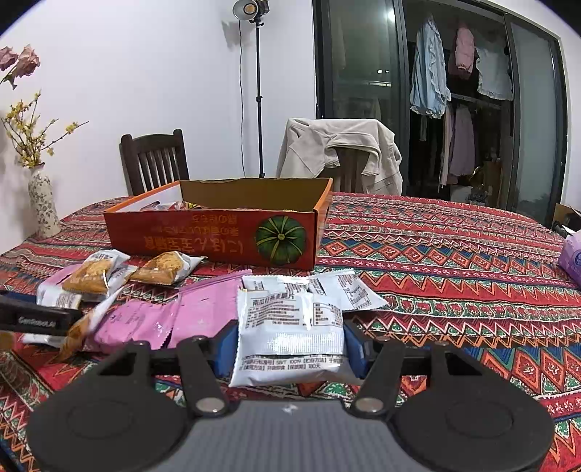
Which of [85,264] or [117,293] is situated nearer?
[117,293]

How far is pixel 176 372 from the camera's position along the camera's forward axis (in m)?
0.08

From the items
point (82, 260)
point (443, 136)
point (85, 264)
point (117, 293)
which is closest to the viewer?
point (117, 293)

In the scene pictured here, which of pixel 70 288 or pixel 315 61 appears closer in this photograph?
pixel 70 288

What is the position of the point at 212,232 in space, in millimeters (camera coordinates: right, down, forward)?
(-93, -34, 308)

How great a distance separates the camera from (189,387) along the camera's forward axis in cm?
6.2

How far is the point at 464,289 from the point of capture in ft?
0.84

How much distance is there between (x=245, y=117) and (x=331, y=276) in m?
1.75

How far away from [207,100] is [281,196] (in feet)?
4.05

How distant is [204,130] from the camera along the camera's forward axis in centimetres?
134.2

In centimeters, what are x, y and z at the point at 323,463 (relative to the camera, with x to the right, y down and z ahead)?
(0.6, 3.7, 3.9)

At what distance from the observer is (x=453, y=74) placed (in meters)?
1.86

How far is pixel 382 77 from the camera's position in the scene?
160.6cm

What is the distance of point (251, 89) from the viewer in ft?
5.13

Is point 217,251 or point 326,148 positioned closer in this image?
point 217,251

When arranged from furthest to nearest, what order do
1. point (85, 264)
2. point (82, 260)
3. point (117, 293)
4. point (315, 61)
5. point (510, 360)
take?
point (315, 61) > point (82, 260) > point (85, 264) > point (117, 293) > point (510, 360)

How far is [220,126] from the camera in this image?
1.47 metres

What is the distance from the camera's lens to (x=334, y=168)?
3.792 feet

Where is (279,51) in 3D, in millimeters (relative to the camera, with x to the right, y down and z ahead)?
(-84, -1482, 1476)

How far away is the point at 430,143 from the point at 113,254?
10.777 ft

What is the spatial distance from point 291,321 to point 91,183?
3.130 feet

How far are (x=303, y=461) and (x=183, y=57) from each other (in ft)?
5.19

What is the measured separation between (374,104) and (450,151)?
1.45 m
